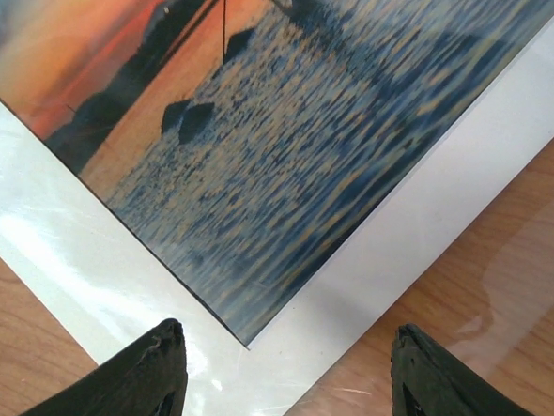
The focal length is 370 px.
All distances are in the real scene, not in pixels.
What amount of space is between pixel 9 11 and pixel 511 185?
0.710 ft

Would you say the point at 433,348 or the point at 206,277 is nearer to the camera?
the point at 433,348

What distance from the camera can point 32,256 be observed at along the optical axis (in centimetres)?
16.3

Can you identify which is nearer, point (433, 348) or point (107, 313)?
point (433, 348)

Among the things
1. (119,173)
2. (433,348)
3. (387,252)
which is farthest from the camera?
(119,173)

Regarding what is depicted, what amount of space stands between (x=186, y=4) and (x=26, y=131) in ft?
0.293

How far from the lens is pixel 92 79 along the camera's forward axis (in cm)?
15.5

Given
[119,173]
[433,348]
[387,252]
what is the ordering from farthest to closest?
[119,173], [387,252], [433,348]

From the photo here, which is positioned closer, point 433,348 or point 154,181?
point 433,348

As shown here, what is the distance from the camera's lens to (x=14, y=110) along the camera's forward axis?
163mm

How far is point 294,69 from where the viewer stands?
13.7cm

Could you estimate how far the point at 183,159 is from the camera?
0.146 metres

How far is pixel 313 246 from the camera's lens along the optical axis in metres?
0.136

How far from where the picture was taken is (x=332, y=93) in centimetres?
13.5

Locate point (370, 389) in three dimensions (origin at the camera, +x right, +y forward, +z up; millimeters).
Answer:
(34, 133, -67)

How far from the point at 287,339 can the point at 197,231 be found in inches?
2.13

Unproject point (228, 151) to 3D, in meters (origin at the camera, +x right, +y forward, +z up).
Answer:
(-0.019, 0.143, 0.022)

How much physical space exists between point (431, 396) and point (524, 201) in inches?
3.40

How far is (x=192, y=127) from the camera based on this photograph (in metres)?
0.145

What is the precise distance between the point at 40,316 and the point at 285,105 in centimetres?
14.2

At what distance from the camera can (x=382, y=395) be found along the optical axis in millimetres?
132

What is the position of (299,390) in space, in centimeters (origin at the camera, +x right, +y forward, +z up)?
(0.8, 13.9, -6.9)
